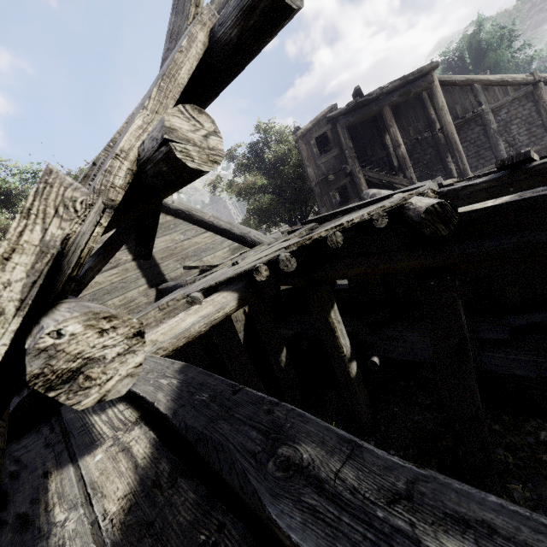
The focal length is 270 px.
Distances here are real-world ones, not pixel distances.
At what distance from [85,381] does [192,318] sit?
10.4 ft

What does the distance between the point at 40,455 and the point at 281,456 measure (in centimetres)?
201

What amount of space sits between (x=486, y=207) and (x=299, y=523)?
398cm

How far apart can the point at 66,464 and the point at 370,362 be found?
5.82m

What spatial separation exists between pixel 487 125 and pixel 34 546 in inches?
795

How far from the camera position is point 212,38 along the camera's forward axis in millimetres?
1369

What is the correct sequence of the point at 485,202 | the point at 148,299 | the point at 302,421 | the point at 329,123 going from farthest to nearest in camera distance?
the point at 329,123 → the point at 148,299 → the point at 485,202 → the point at 302,421

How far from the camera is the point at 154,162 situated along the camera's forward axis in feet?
3.44

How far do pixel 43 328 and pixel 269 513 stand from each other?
85 cm

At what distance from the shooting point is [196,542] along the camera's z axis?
1010mm

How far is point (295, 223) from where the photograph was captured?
2395 centimetres

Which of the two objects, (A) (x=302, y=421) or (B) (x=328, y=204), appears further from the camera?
(B) (x=328, y=204)

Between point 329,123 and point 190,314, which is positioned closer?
point 190,314

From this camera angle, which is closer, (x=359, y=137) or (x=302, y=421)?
(x=302, y=421)

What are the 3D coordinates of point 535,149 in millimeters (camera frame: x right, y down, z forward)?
(13634, -6428, 14234)

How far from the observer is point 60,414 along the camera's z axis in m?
2.47

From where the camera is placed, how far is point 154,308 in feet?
17.3

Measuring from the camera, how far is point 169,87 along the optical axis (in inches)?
49.1

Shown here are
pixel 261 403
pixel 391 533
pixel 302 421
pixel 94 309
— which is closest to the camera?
pixel 94 309

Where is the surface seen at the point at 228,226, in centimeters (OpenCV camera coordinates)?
(-111, -116, 679)

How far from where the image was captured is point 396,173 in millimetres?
15750

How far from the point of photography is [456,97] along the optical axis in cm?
1452

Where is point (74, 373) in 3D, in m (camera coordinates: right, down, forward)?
(-0.44, 0.22, 0.61)
